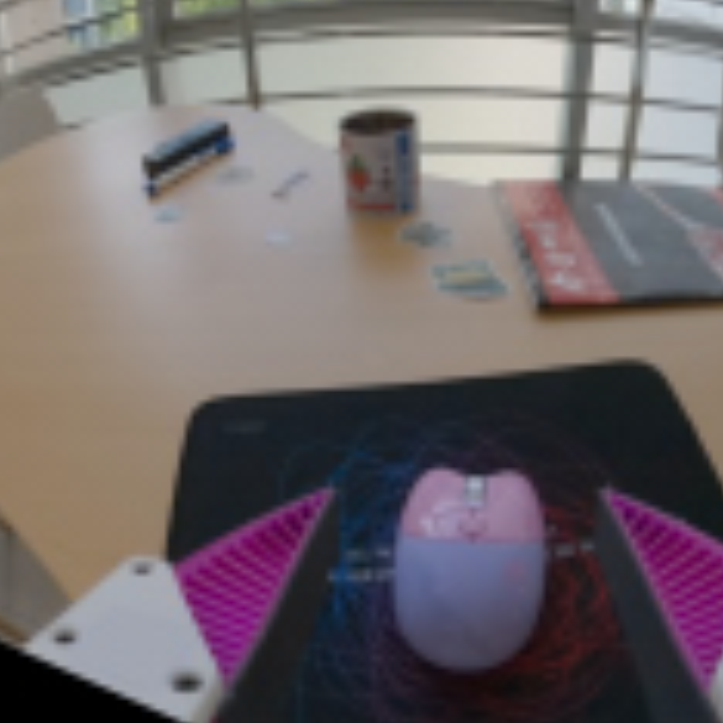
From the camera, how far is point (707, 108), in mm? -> Its depth is about 1460 millimetres.
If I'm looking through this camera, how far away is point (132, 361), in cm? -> Estimated at 37.6 centimetres.
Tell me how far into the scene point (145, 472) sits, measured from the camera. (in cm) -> The depth is 30.2 centimetres.
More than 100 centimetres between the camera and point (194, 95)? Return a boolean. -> true
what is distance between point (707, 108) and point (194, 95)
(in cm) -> approx 188.2 centimetres
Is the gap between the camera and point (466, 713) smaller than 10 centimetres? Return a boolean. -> false
